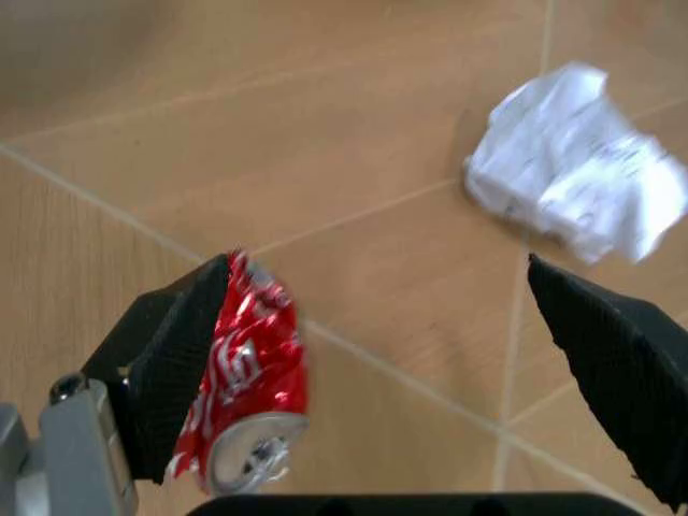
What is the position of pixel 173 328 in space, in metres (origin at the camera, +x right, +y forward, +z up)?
(-0.040, 0.083, -0.012)

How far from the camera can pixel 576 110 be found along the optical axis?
23.3cm

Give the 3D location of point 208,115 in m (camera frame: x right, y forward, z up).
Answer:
(-0.119, 0.309, 0.098)

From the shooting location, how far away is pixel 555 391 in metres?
0.228

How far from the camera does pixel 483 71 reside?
0.365 meters

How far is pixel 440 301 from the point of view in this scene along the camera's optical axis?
249 millimetres

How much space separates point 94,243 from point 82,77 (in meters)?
0.150

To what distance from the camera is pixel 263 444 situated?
0.173 metres

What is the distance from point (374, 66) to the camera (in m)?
0.354

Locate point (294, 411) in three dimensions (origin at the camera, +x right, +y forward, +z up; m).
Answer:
(-0.023, 0.170, -0.055)

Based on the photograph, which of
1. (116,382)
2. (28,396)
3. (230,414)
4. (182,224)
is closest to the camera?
(116,382)

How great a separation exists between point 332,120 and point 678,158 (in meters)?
0.334

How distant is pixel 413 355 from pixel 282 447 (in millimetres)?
98

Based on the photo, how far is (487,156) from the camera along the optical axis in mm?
264

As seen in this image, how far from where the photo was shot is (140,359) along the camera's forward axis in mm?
73

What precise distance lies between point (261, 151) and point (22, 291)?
0.598 ft

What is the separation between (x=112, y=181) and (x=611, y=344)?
12.48 inches

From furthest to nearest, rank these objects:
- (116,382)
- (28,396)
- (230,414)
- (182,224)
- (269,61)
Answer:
(269,61)
(182,224)
(28,396)
(230,414)
(116,382)

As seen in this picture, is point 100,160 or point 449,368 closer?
point 449,368

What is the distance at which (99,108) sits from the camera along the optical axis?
0.303m

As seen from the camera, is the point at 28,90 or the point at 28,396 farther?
the point at 28,90

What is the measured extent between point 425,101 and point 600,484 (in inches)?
10.42

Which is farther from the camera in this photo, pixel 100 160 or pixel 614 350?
pixel 100 160
